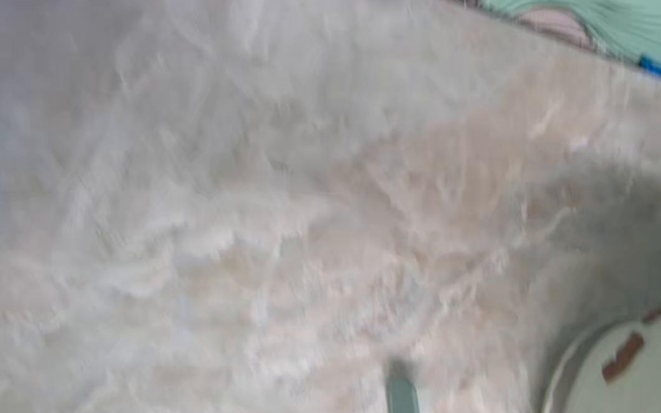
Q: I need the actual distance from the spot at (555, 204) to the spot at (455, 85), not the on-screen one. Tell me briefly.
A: Somewhere around 15 centimetres.
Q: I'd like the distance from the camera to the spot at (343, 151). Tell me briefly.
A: Depth: 37 centimetres.
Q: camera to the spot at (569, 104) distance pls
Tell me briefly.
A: That's 41 centimetres.
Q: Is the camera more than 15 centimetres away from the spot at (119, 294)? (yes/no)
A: yes
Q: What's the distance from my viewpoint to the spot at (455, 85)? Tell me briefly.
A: 41 centimetres or so.
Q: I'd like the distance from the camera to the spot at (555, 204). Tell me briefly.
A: Depth: 37 centimetres.
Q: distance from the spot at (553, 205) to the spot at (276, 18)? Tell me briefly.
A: Around 31 centimetres.
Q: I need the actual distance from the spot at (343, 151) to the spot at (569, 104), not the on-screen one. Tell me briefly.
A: Looks like 26 centimetres.
